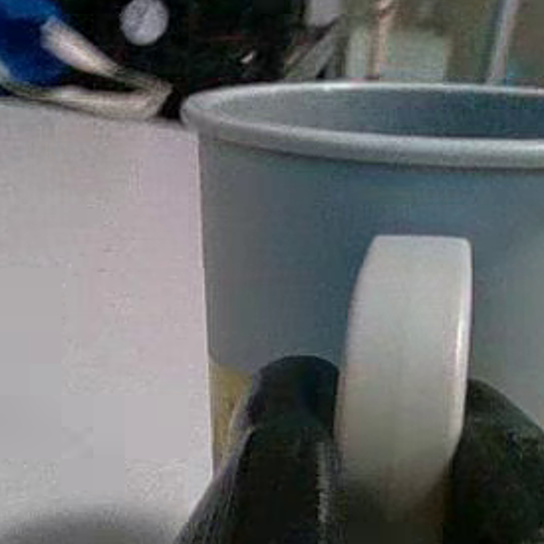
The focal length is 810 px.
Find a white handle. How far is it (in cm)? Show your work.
Pixel: (402, 392)
Edges: (338, 436), (455, 446)
Size in pixels = sqrt((455 - 338)**2 + (446 - 436)**2) = 117 px
Real size ~ 1.1 cm
Depth = focal length * real size / size in pixels = 810 * 1.1 / 117 = 7.6 cm
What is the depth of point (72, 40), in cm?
84.0
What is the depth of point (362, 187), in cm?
10.2
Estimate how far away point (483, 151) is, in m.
0.10
